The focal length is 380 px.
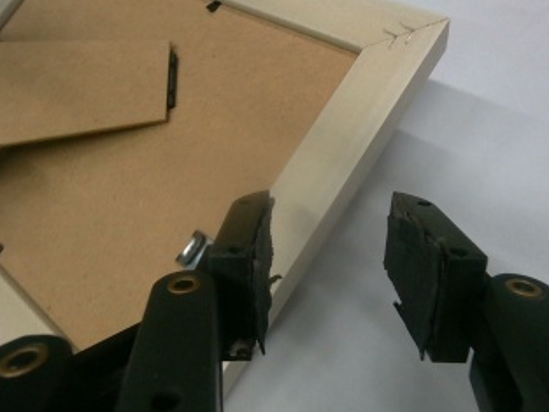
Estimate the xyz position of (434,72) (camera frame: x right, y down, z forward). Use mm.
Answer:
(85, -71, 197)

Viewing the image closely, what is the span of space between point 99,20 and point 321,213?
0.524 ft

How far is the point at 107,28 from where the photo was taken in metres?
0.20

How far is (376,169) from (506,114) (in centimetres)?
6.9

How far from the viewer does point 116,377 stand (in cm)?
6.4

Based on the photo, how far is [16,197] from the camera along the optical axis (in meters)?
0.17

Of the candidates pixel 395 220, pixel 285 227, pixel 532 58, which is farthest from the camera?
pixel 532 58

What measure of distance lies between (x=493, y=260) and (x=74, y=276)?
169 millimetres

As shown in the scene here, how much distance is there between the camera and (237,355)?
7.6 cm

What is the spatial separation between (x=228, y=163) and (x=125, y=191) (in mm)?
46

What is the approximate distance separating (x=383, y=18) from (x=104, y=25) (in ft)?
0.46

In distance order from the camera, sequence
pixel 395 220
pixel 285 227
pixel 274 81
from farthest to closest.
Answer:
1. pixel 274 81
2. pixel 285 227
3. pixel 395 220

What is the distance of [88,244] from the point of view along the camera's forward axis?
6.24 inches

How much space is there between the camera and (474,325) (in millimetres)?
70

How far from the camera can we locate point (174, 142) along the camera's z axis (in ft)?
0.53

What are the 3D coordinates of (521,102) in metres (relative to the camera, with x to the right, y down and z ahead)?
(0.120, -0.050, 0.179)

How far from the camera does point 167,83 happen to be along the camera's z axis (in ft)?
0.55

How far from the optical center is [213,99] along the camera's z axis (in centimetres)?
16.2

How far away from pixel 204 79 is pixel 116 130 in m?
0.04

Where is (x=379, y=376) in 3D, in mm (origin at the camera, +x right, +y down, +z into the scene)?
(39, 63, 139)

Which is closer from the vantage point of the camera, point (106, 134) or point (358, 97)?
point (358, 97)

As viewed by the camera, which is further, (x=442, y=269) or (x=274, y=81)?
(x=274, y=81)
